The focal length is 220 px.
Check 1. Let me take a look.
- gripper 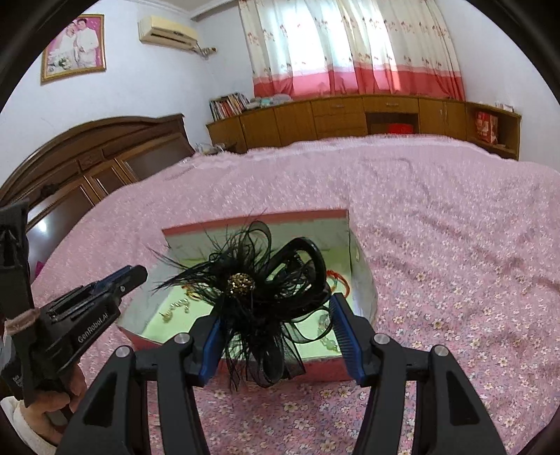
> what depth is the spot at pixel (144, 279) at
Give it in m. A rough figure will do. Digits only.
0.18
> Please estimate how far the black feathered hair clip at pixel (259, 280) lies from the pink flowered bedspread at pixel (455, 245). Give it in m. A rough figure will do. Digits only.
0.29
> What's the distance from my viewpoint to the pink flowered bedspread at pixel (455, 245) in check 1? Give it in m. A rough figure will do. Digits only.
0.23
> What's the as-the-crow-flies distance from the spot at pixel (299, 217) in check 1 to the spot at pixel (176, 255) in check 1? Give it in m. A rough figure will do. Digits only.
0.21
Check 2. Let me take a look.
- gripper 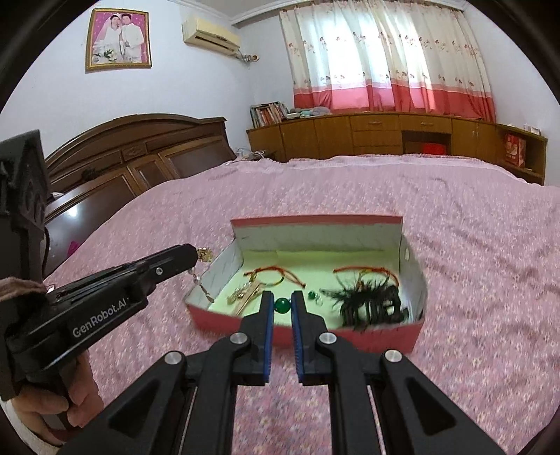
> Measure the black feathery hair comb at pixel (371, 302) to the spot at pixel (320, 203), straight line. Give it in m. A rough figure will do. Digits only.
0.35
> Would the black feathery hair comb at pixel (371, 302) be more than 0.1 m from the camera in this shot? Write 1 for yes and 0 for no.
1
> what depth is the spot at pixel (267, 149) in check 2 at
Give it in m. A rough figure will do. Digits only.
2.21
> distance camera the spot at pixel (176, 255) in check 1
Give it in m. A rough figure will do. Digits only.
0.32
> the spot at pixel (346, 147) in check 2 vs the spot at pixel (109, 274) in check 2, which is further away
spot at pixel (346, 147) in check 2
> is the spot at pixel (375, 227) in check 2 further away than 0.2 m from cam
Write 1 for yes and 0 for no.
1
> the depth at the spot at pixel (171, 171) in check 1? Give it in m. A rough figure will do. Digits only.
0.95
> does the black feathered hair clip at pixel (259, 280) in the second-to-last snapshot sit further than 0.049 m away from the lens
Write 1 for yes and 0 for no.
1
